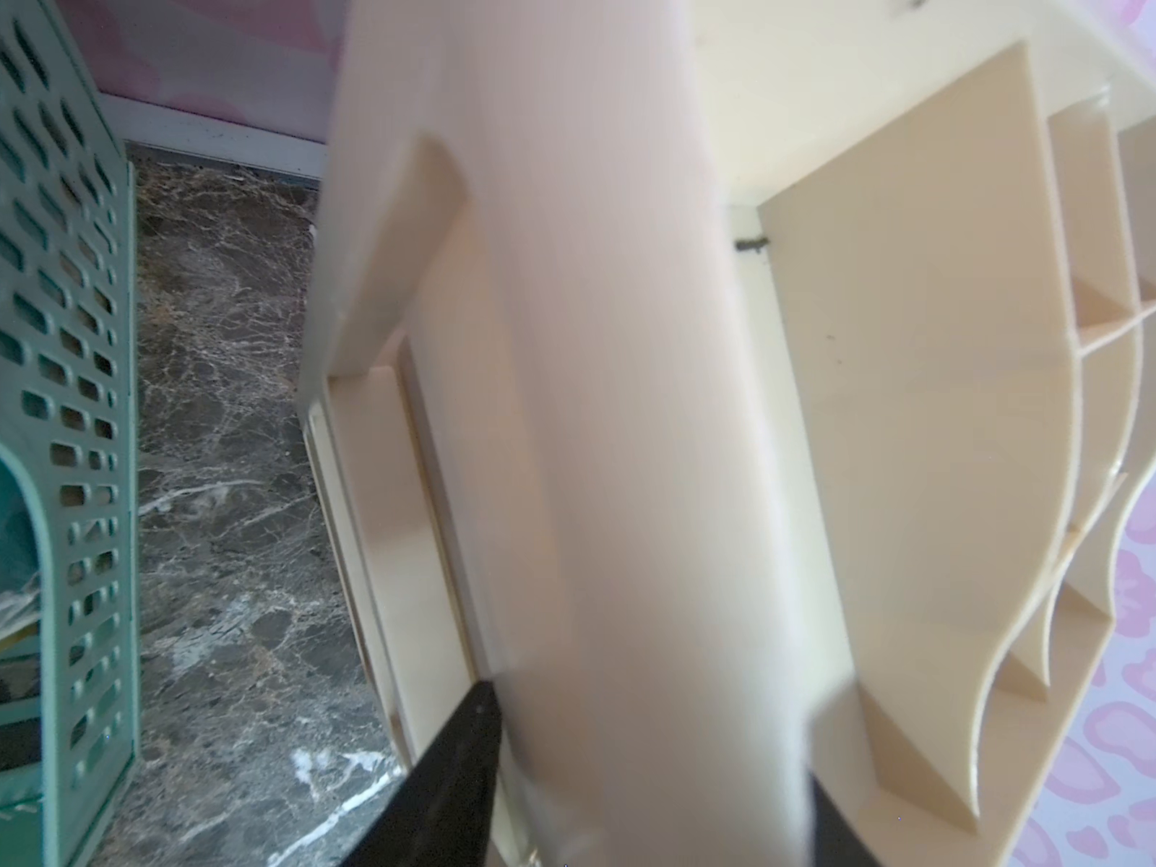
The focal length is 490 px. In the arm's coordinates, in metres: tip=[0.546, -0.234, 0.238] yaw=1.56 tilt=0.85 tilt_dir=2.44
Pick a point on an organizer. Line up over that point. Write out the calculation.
Organizer: at (60, 449)
Where the gripper would land: (380, 580)
Offset right in the image ≈ -0.113 m
Offset up in the image ≈ 0.054 m
Image right, in the arm's axes = (cos(yaw), sin(yaw)) = (cos(1.56), sin(1.56)) = (0.011, 1.000)
Image up, in the arm's axes = (-sin(yaw), cos(yaw)) = (-1.000, 0.011)
Move = offset right · image right + offset up · image up = -0.113 · (0.011, 1.000) + 0.054 · (-1.000, 0.011) = (-0.055, -0.112) m
New position = tip + move = (0.546, -0.234) + (-0.055, -0.112) = (0.491, -0.346) m
Distance to move = √((-0.055)² + (-0.112)²) = 0.125 m
Lined up already (within 0.02 m)? 0.125 ≥ 0.02, so no
